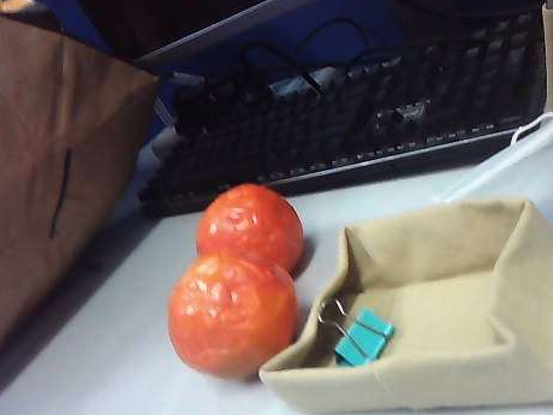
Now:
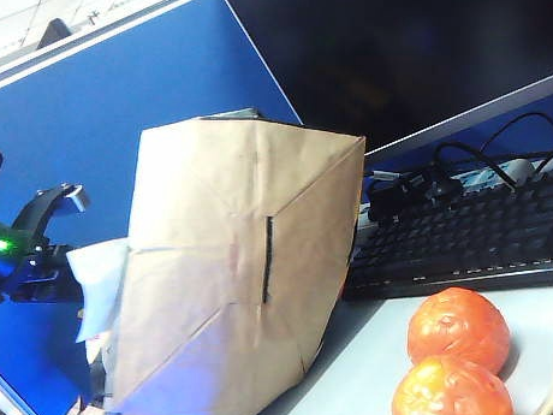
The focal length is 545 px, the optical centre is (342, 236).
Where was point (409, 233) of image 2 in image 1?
[214, 142]
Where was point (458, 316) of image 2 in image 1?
[247, 212]
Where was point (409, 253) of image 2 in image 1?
[213, 161]
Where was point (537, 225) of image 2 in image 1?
[336, 125]
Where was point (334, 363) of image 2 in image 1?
[130, 281]
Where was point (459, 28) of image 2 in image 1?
out of view
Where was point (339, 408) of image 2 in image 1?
[131, 325]
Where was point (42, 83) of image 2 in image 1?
out of view
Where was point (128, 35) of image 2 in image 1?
out of view
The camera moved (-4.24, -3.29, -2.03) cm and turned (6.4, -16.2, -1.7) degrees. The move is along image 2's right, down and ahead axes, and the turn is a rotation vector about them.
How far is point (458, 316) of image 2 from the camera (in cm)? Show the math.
In image 1: (247, 212)
Lens distortion: small
Corrected for the turn = (247, 212) rotated by (-6.4, 16.2, 1.7) degrees = (402, 273)
Parallax in x = 402 - 458 = -56 px
Pixels from centre = 402 - 342 = 60 px
Depth = (focal length * move right - pixels from centre * move ahead) / parallax = (545 * (-4.24) - 60 * (-2.03)) / (-56) = (-2310.8 - (-121.8)) / (-56) = -2189 / (-56) = 39.1 cm
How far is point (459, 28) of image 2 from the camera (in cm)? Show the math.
In image 1: out of view, so can't triangulate
Depth: about 50.8 cm
